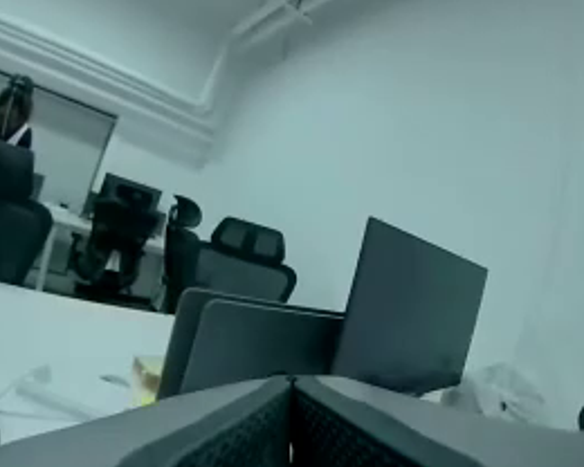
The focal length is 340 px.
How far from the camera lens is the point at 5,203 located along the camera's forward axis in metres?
0.873

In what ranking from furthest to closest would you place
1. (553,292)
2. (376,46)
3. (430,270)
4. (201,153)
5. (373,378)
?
(201,153), (376,46), (553,292), (430,270), (373,378)

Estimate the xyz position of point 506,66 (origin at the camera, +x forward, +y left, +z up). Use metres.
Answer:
(1.257, -0.955, 0.730)

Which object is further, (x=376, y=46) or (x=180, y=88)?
(x=180, y=88)

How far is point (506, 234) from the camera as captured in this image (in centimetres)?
115.4

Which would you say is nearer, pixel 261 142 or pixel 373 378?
pixel 373 378

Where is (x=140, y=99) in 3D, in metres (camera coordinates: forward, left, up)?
(2.914, 1.443, 1.261)

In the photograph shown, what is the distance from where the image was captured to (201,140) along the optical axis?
350.2 centimetres

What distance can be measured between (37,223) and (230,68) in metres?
2.922

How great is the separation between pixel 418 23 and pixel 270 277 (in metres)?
1.669

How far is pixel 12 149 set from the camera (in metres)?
0.879

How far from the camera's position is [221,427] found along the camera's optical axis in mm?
77

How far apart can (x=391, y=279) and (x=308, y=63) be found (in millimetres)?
2378

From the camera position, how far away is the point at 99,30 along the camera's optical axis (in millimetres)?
2432

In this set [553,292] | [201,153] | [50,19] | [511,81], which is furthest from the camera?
[201,153]

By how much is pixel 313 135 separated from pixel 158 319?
161.4 cm

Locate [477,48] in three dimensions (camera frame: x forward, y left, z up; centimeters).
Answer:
(138.7, -90.0, 88.5)

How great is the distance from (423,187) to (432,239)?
25.5 centimetres

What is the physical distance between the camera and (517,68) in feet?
3.980

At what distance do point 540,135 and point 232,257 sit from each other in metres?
1.413

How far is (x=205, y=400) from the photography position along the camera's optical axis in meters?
0.093

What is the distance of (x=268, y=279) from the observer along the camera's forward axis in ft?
5.207

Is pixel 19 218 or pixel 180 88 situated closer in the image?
pixel 19 218
